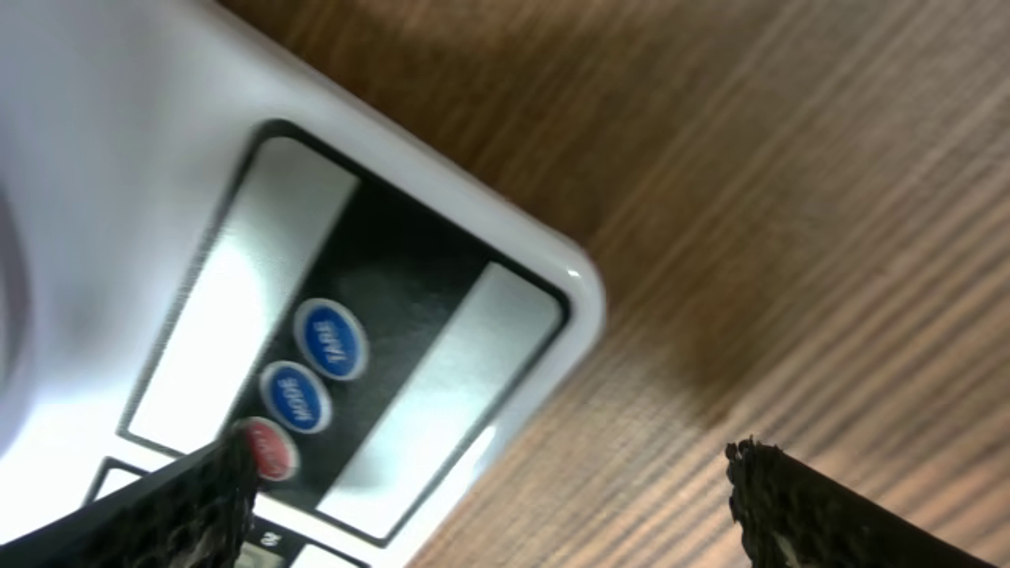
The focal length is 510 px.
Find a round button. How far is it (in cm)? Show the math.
Pixel: (327, 341)
Opposite edges: (307, 300), (353, 377)
Size in the image = sqrt((353 - 307)^2 + (377 - 300)^2) = 90 px
True size: about 1.6 cm
Distance = focal length * true size / size in the image = 510 * 1.6 / 90 = 9.1 cm
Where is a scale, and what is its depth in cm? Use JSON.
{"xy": [362, 316], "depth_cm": 8.4}
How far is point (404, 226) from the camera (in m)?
0.08
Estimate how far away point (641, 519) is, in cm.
11.6
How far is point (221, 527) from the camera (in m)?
0.09
